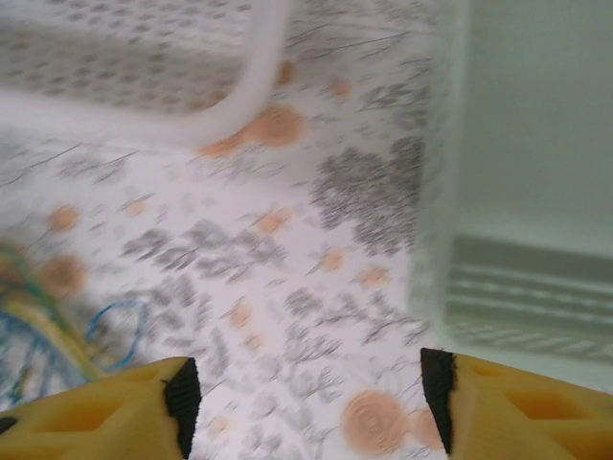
> How far off is the surface at x=107, y=368 from the surface at x=452, y=338? Use a full sentence.
A string stretched from the surface at x=452, y=338 to the surface at x=107, y=368 would measure 8.7 inches.
> Along the viewing direction, how far away is the surface at x=73, y=398? Use a full sentence.
The depth at the surface at x=73, y=398 is 2.8 inches.
> what is distance of the surface at x=452, y=338 to the camera
Use a full sentence.
The surface at x=452, y=338 has a depth from the camera of 9.3 inches.
> Please tell me the depth of the surface at x=107, y=368 as seen from the camera. Use a full sentence.
The camera sees the surface at x=107, y=368 at a depth of 9.2 inches.
> distance camera the surface at x=574, y=115
Use a full sentence.
Along the camera's viewing axis, the surface at x=574, y=115 is 10.0 inches out.
> Camera distance of the surface at x=361, y=337? Use a full sentence.
The range from the camera to the surface at x=361, y=337 is 9.4 inches.
> dist the surface at x=574, y=115 to the surface at x=7, y=238? Use a full sentence.
The surface at x=7, y=238 lies at a distance from the surface at x=574, y=115 of about 15.4 inches.
